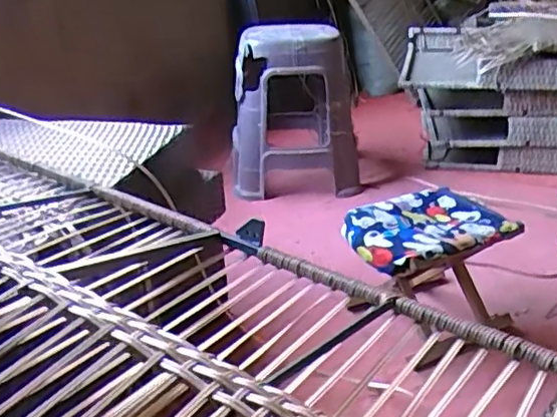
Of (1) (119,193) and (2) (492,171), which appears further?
(2) (492,171)

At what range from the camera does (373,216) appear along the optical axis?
1.219 metres

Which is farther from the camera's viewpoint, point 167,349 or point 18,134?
point 18,134

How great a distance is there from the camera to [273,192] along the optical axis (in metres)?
1.912

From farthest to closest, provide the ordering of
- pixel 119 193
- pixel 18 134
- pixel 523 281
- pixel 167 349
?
1. pixel 523 281
2. pixel 18 134
3. pixel 119 193
4. pixel 167 349

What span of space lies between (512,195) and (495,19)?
0.743 metres

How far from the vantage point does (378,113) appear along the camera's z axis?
2601 millimetres

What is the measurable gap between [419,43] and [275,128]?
0.779 m

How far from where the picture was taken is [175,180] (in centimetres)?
129.5

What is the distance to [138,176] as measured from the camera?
108.6cm

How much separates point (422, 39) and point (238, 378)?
232.0cm

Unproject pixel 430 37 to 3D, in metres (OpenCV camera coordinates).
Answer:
(0.636, -0.718, 2.546)

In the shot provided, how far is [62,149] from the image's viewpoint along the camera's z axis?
120.7 cm

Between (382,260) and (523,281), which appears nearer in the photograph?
(382,260)

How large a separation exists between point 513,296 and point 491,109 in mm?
799

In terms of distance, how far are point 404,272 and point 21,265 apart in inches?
27.17

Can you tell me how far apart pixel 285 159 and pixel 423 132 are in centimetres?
64.1

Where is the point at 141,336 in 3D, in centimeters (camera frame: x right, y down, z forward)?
(-11.5, 10.7, 52.2)

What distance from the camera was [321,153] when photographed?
183.7 cm

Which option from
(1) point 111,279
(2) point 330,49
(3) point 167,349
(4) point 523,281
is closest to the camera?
(3) point 167,349

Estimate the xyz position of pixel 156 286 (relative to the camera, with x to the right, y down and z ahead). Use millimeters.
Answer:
(-147, 94, 746)

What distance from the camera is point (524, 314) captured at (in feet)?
4.326

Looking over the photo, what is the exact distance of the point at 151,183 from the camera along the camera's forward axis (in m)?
1.093
